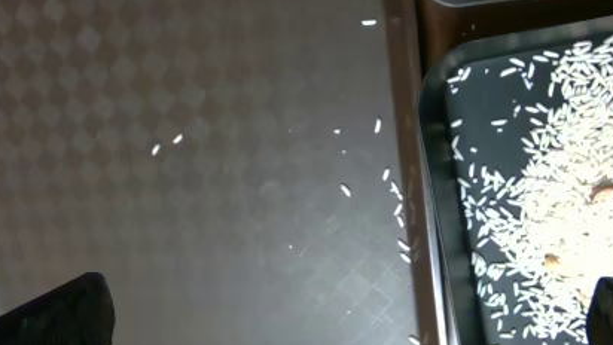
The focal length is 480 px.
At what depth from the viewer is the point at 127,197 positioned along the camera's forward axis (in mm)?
273

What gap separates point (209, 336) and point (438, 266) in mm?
138

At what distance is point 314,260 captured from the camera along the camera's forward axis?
25.0cm

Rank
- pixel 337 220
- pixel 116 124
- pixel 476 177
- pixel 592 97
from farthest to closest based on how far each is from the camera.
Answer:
pixel 116 124 > pixel 337 220 > pixel 476 177 > pixel 592 97

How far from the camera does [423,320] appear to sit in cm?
24.0

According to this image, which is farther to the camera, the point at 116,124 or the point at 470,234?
the point at 116,124

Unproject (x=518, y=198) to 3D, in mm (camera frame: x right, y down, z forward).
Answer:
(96, 12, 212)

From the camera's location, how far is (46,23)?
0.851 feet

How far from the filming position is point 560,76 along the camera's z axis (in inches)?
7.64

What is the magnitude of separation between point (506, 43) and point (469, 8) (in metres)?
0.022

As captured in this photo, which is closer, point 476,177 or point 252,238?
point 476,177

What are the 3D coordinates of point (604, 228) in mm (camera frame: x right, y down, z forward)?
(130, 25, 201)

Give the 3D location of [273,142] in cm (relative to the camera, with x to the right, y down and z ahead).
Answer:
(-1.6, -1.5, 23.9)

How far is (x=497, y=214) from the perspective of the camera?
0.217 meters

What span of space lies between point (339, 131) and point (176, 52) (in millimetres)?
91

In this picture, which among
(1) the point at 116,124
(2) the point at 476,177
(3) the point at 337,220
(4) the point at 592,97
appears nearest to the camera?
(4) the point at 592,97

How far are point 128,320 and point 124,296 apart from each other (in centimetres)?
1.5

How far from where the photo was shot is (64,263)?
29.8cm

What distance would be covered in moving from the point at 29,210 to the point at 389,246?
211 millimetres

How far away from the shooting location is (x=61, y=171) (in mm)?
281

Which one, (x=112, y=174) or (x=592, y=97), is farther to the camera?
(x=112, y=174)

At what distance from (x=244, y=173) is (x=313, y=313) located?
0.082 m

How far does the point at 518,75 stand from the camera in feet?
0.653
